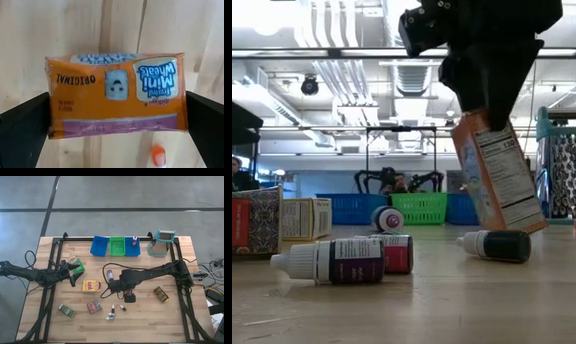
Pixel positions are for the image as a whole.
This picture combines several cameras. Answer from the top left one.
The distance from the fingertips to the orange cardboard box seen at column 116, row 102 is 1.9 centimeters.
